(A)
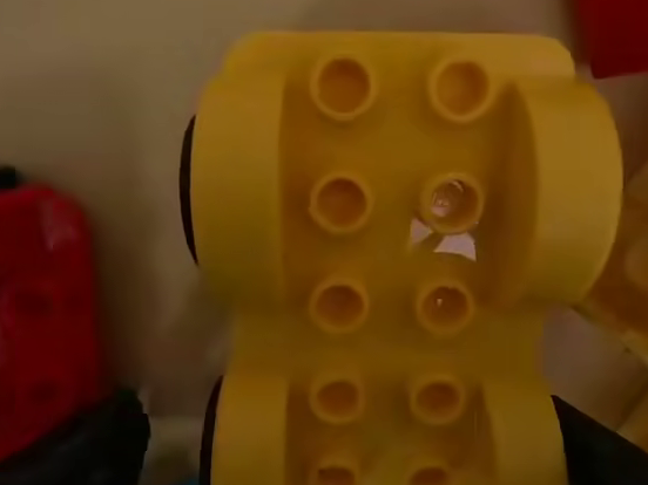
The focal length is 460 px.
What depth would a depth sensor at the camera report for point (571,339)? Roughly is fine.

around 0.10 m

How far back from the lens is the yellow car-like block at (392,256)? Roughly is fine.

around 0.07 m

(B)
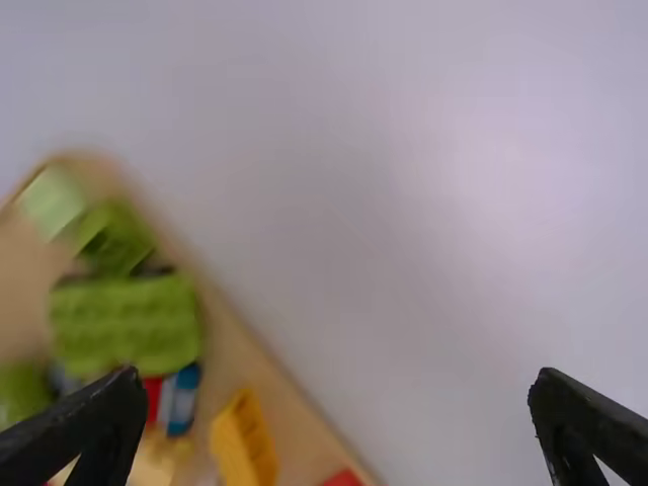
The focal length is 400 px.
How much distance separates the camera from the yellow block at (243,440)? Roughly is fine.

around 0.23 m

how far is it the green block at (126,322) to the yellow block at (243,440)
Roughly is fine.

around 0.10 m

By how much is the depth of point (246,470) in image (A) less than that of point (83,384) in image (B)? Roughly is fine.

0.17 m

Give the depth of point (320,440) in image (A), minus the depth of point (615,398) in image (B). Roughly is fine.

-0.15 m

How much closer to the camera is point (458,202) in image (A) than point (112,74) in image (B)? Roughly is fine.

0.17 m

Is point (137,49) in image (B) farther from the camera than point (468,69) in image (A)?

yes

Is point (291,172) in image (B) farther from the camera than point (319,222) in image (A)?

yes

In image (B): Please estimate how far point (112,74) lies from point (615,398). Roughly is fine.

around 0.35 m

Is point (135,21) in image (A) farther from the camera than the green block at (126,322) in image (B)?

no

